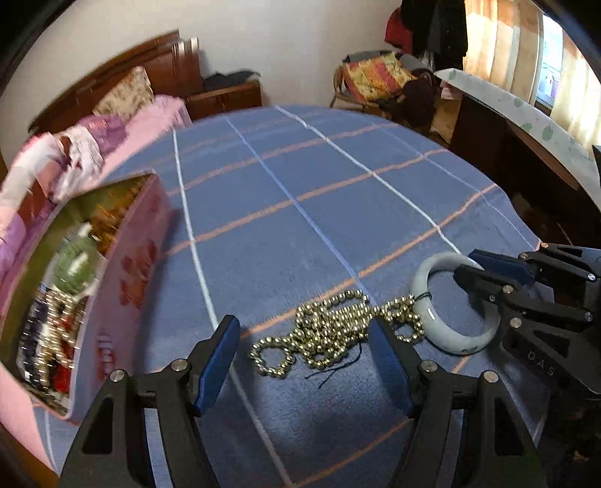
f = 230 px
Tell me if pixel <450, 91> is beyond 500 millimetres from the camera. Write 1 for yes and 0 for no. 1
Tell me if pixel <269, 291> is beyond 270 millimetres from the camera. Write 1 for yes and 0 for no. 0
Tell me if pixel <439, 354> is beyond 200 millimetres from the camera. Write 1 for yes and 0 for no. 0
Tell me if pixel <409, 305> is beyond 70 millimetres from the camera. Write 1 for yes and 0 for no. 1
